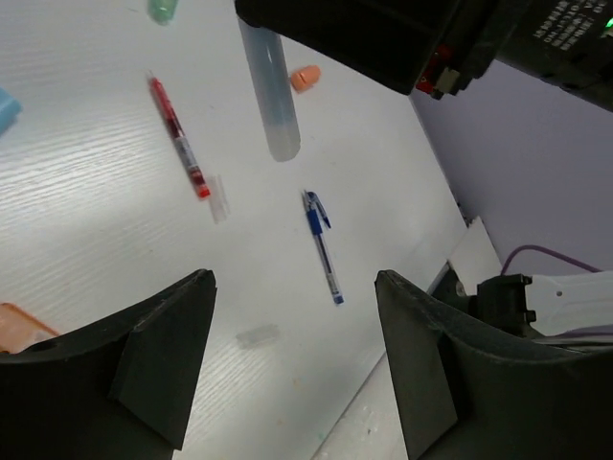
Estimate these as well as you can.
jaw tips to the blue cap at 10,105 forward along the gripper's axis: 142 mm
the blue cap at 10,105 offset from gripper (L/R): left: 193 mm
